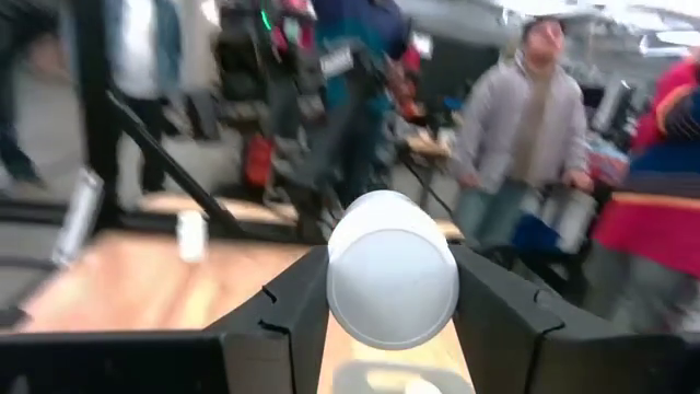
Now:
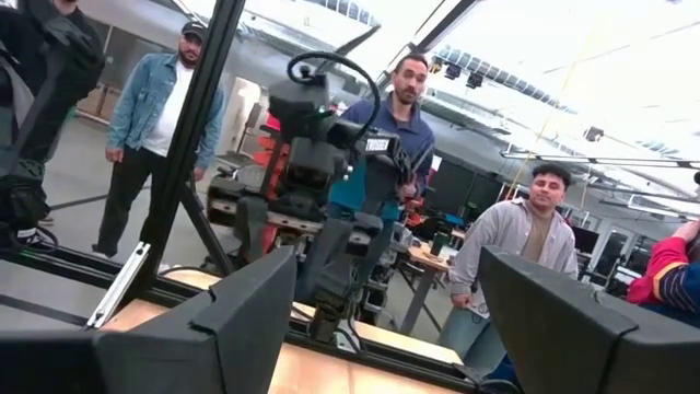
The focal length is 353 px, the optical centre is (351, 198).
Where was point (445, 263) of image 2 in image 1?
[446, 147]
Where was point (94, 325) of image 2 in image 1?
[63, 262]
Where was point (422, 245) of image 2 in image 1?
[421, 133]
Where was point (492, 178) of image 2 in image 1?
[489, 50]
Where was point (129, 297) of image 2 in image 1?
[98, 230]
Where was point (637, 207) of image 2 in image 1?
[650, 51]
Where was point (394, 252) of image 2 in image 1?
[392, 145]
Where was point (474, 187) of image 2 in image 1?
[470, 63]
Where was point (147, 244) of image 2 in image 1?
[95, 173]
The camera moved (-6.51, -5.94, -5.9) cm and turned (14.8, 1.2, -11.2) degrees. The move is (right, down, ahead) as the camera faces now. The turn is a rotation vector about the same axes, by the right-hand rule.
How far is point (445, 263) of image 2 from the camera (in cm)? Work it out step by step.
Same point in image 1: (446, 147)
Lens distortion: small
With the camera's turn undone = (446, 147) rotated by (-14.8, -1.2, 11.2) degrees = (438, 257)
Disparity in x = 438 - 445 = -7 px, too small to triangulate
Estimated depth: about 252.1 cm
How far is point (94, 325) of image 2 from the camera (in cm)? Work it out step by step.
Same point in image 1: (63, 262)
Lens distortion: small
With the camera's turn undone = (63, 262) rotated by (-14.8, -1.2, 11.2) degrees = (15, 299)
Disparity in x = 15 - 94 = -79 px
Pixels from centre = 15 - 351 = -336 px
Depth = (focal length * move right - pixels from centre * move ahead) / disparity = (353 * (-6.51) - (-336) * (-5.9)) / (-79) = (-2298.03 - 1982.4) / (-79) = -4280.43 / (-79) = 54.2 cm
